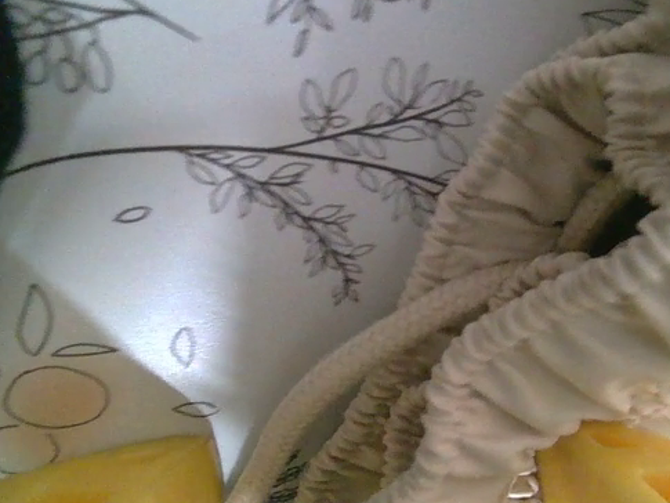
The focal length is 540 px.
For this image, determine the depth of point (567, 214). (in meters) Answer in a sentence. The estimated depth of point (567, 214) from the camera is 0.076 meters.
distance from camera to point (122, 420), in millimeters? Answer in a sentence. Point (122, 420) is at a depth of 82 millimeters.
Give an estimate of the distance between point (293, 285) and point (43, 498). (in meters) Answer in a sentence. Taking depth into account, point (293, 285) and point (43, 498) are 0.042 meters apart.
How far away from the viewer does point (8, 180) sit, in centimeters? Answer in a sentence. In camera coordinates, point (8, 180) has a depth of 6.2 centimeters.
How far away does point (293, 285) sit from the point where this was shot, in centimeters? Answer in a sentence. The camera is separated from point (293, 285) by 8.1 centimeters.
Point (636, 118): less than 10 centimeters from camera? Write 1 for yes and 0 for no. 1
